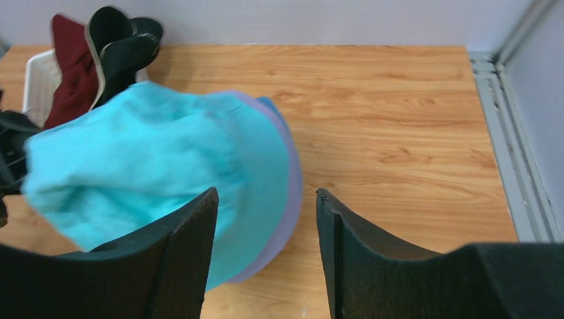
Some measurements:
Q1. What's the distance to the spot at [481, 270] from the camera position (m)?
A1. ~0.034 m

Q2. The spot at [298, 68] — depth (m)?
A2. ~0.602 m

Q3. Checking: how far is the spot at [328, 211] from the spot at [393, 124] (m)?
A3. ~0.449 m

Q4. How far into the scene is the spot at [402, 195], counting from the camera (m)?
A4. ~0.447 m

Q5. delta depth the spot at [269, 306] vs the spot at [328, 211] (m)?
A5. ~0.279 m

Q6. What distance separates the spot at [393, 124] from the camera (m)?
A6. ~0.512 m

